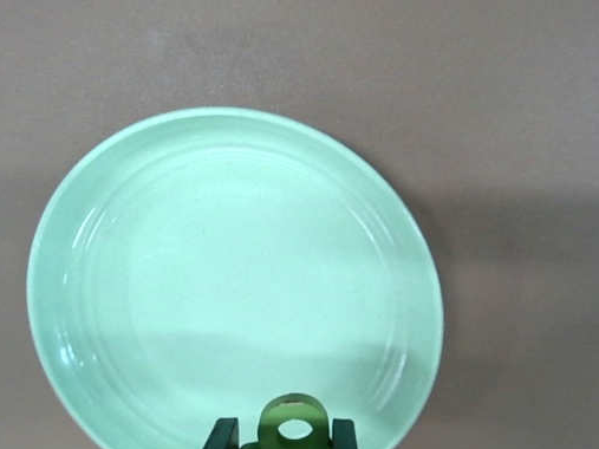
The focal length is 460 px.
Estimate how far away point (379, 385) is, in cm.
23.3
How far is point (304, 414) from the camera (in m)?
0.16
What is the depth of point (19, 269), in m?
0.25
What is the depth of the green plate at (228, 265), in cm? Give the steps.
Actual size ≈ 19.3 cm
Edge pixels: (27, 300), (436, 276)
Apparent size = sqrt((436 - 27)^2 + (300 - 276)^2) = 410 px
Depth = focal length * actual size / apparent size = 460 * 19.3 / 410 = 21.7 cm
